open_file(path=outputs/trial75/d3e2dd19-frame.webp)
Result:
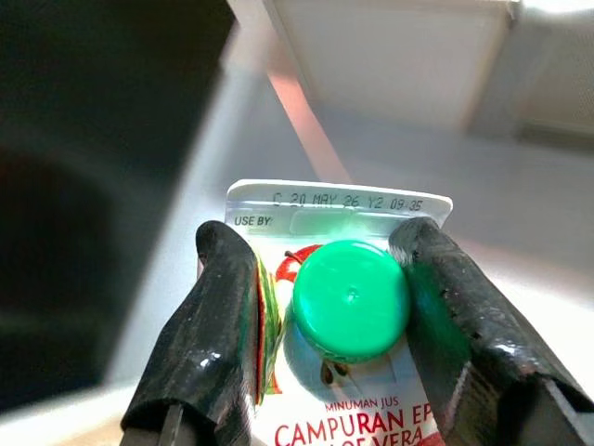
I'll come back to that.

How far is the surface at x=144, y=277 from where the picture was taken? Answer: Around 754 mm.
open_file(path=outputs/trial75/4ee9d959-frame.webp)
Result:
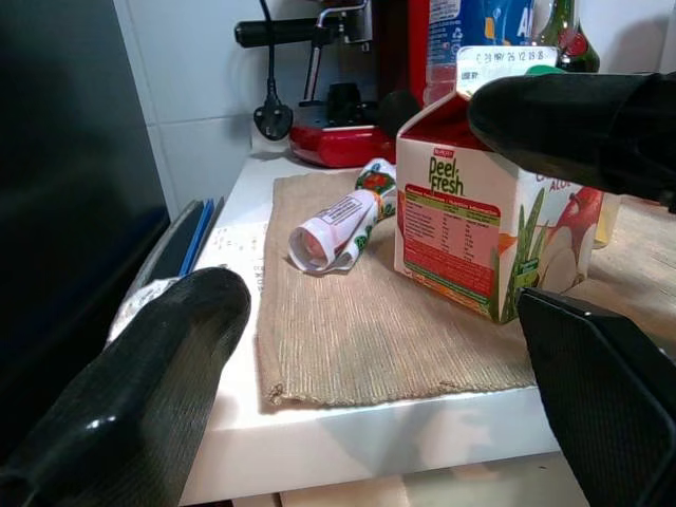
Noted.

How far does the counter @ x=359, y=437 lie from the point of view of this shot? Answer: Around 144 mm.
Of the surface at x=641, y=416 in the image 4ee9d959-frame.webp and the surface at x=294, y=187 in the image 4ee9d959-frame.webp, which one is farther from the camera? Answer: The surface at x=294, y=187 in the image 4ee9d959-frame.webp.
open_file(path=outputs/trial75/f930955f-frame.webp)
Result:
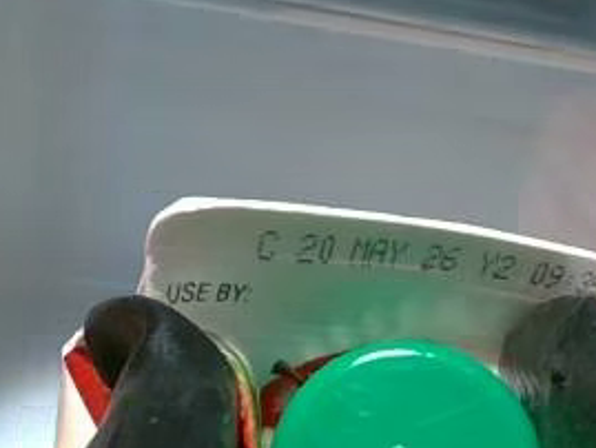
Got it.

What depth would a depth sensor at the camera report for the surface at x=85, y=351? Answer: Around 94 mm.
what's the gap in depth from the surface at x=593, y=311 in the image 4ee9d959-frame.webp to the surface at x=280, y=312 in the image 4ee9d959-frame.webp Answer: Around 114 mm.
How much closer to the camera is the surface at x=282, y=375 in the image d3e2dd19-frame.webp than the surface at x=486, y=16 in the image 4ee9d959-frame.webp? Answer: 158 mm.
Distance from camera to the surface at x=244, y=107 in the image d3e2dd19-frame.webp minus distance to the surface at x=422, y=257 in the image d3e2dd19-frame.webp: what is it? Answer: Around 699 mm.
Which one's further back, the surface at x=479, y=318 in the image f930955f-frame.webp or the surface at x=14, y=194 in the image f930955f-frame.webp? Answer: The surface at x=14, y=194 in the image f930955f-frame.webp.
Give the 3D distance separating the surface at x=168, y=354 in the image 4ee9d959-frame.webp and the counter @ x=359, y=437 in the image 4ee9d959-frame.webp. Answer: Around 99 mm.
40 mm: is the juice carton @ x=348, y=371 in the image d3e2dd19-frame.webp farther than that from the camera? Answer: Yes.
